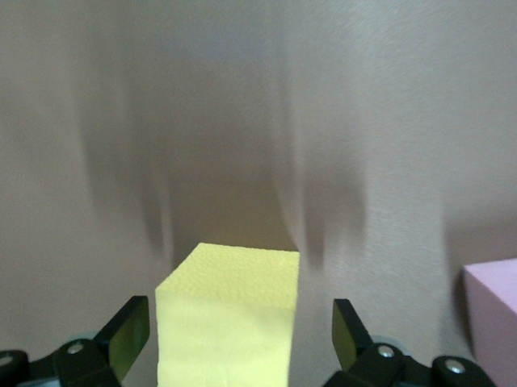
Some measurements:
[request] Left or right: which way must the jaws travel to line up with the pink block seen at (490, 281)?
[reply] right
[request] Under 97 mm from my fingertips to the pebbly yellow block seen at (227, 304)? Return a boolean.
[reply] True
